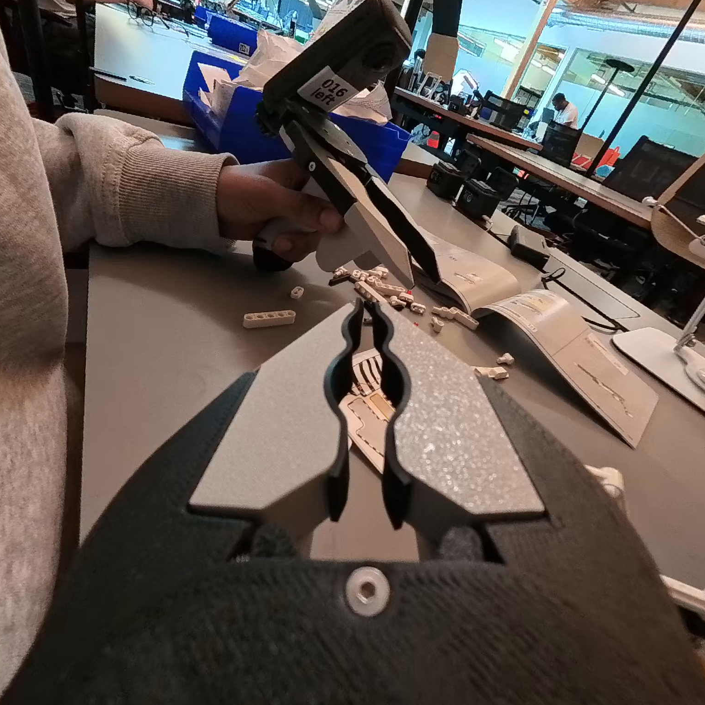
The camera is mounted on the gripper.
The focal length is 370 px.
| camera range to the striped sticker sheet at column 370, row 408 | 24.1 centimetres |
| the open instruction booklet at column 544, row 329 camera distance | 34.7 centimetres |
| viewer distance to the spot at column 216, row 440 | 7.9 centimetres |
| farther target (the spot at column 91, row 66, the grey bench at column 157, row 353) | the spot at column 91, row 66 |
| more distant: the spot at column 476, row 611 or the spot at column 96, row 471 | the spot at column 96, row 471 |
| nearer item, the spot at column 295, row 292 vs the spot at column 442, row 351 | the spot at column 442, row 351 |
